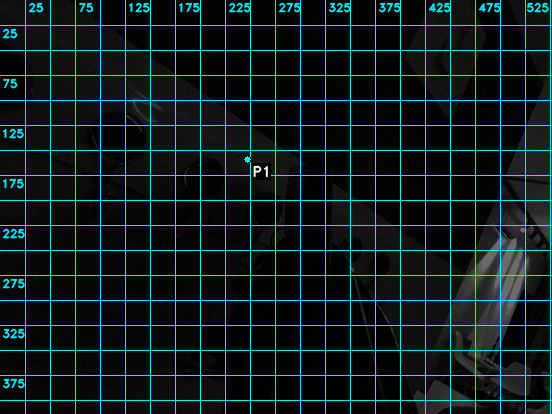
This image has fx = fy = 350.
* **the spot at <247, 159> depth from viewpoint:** 18.3 cm
